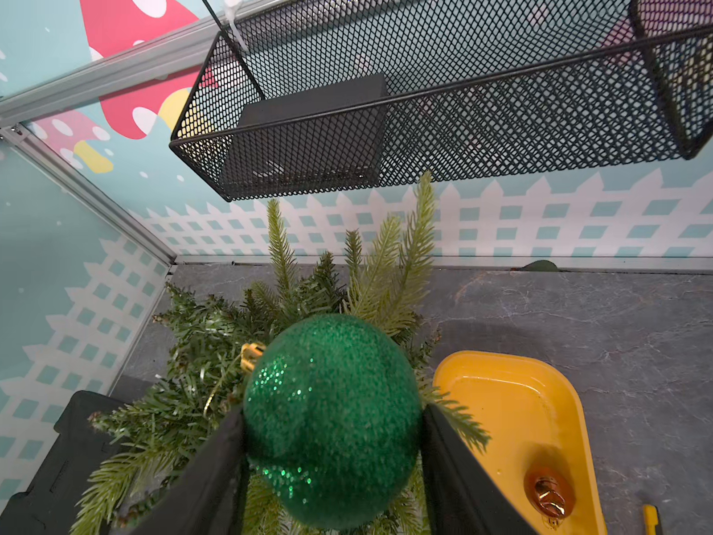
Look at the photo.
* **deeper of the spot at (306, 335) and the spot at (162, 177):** spot at (162, 177)
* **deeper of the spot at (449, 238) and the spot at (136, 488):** spot at (449, 238)
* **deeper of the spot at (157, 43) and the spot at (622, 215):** spot at (622, 215)
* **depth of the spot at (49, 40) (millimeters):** 382
